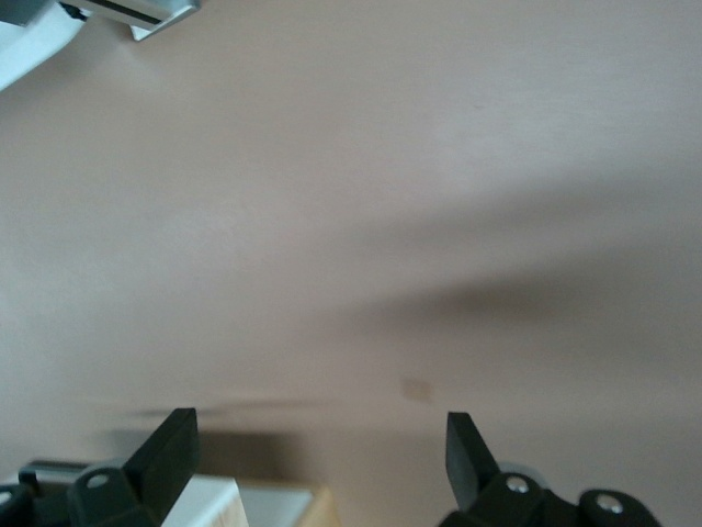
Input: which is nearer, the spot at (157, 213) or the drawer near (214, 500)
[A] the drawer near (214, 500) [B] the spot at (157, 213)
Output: A
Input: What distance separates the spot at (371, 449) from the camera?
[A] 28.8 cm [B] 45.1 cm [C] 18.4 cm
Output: B
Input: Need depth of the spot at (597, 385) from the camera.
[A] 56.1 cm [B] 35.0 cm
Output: B
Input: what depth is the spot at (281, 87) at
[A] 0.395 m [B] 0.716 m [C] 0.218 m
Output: A
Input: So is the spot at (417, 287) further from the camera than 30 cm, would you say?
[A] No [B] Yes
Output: B
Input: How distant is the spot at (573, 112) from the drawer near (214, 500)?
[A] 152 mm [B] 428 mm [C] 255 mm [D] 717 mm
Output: B
